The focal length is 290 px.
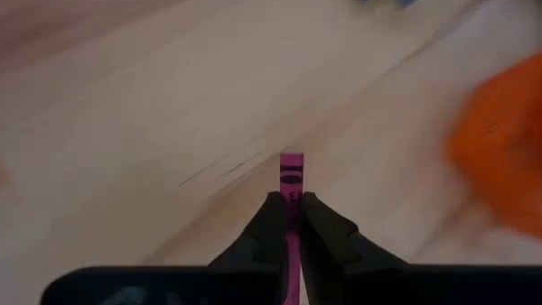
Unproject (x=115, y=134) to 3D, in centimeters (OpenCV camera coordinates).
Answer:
(-8.4, -1.0, 15.5)

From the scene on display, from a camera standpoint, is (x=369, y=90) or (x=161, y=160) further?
(x=369, y=90)

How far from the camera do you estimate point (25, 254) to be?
5.40 inches

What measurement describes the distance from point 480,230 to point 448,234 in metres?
0.041

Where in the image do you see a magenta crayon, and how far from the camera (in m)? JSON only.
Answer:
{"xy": [291, 178], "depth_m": 0.102}

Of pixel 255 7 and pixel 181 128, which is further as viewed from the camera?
pixel 255 7

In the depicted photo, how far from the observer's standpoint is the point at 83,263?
146 mm

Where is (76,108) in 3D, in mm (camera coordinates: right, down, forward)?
(-101, -23, 149)

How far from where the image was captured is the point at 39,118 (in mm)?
143

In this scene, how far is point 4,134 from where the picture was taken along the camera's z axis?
0.137m

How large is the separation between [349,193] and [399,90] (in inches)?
3.71

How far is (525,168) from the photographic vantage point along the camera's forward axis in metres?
0.216

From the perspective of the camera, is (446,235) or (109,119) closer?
(109,119)

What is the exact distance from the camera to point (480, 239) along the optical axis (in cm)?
25.9

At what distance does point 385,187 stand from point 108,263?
0.189 meters

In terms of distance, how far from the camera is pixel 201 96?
0.572ft

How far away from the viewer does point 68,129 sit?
14.7 cm

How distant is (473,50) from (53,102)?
0.329 m
